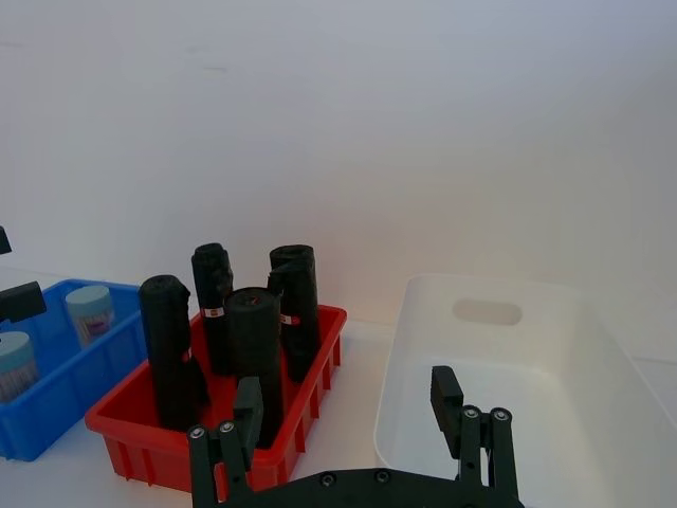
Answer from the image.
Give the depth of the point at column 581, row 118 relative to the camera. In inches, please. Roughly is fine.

18 in

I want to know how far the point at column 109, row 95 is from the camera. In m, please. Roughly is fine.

0.60 m

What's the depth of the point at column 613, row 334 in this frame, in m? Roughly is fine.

0.37 m

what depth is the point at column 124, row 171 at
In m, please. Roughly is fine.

0.65 m

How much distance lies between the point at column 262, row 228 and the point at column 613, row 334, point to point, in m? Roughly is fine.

0.45 m

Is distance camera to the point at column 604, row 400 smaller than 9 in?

No

